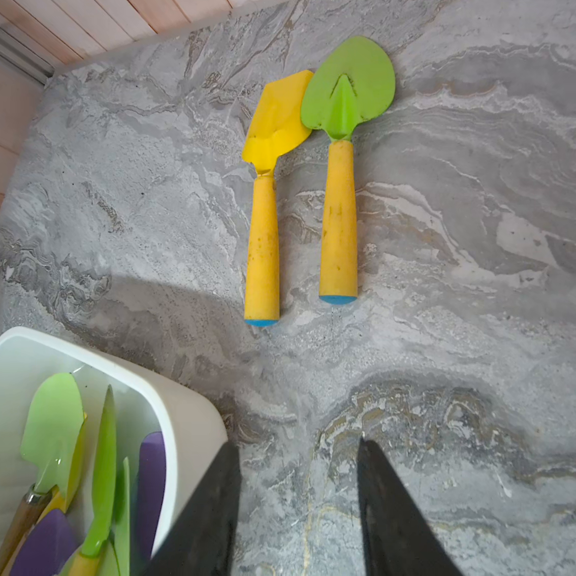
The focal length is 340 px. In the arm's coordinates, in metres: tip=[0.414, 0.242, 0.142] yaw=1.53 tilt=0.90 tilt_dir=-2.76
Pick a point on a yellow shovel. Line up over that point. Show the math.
Yellow shovel: pixel (263, 219)
Spot straight below the gripper: (401, 426)
Error right in the picture ≈ -0.079 m
Error up in the picture ≈ 0.127 m
Picture right, in the arm's axes = (cos(yaw), sin(yaw)) = (cos(1.53), sin(1.53)) = (0.041, 0.999)
Picture up, in the arm's axes = (-sin(yaw), cos(yaw)) = (-0.999, 0.041)
Move = error right × picture right + error up × picture up = -0.079 × (0.041, 0.999) + 0.127 × (-0.999, 0.041) = (-0.130, -0.074) m
New position = tip + move = (0.414, 0.242) + (-0.130, -0.074) = (0.284, 0.168) m
Distance to move = √((-0.130)² + (-0.074)²) = 0.150 m
Lined up to begin with (within 0.02 m)? 0.150 ≥ 0.02, so no
